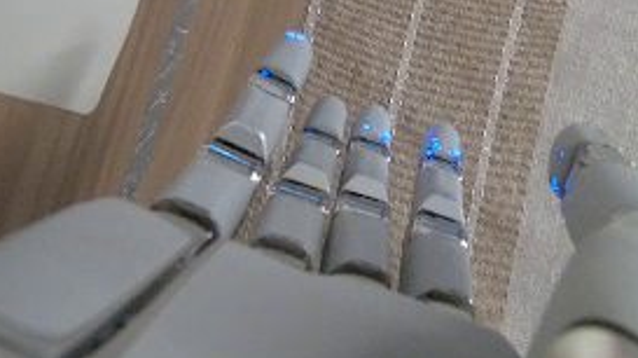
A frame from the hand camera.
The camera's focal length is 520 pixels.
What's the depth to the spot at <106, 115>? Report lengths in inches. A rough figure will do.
10in
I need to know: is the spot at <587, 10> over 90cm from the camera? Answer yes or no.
no
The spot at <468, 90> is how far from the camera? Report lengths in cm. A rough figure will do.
55cm
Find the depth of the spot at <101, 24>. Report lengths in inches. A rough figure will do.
9in
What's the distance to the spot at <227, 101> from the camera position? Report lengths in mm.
401mm
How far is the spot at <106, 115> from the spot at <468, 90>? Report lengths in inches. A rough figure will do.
16in
